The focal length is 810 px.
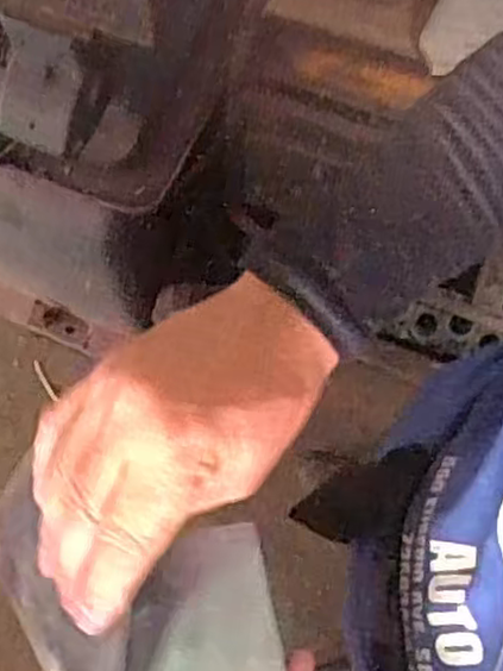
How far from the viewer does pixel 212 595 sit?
0.337 m

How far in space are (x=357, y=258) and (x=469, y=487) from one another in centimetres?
84.7

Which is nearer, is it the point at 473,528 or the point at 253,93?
the point at 473,528

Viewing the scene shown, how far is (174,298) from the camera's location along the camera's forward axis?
119.3 centimetres

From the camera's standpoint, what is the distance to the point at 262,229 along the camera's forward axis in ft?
3.669

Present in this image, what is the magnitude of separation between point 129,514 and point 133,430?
0.029 meters

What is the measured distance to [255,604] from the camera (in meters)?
0.331

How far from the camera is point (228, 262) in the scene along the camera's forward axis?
1176mm

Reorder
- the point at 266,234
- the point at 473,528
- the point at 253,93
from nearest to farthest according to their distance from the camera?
the point at 473,528 < the point at 253,93 < the point at 266,234

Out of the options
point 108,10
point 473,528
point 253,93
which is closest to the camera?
point 473,528

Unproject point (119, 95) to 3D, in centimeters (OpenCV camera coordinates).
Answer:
(-14.7, -26.9, 89.1)

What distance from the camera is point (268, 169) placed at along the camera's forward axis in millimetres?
1013

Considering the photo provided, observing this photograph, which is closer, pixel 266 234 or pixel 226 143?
pixel 226 143

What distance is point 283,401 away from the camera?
307 mm

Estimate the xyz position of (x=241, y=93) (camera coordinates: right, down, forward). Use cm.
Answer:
(-1.1, -27.4, 89.7)

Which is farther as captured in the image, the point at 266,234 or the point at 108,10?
the point at 266,234

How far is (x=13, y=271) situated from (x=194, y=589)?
1036 millimetres

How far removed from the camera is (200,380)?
0.298 m

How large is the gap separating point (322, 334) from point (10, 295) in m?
1.114

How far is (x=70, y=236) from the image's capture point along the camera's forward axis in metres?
1.033

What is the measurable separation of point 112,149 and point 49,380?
1.717 ft

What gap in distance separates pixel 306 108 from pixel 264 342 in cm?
65.2

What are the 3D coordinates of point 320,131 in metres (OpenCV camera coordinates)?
(0.082, -0.242, 0.938)
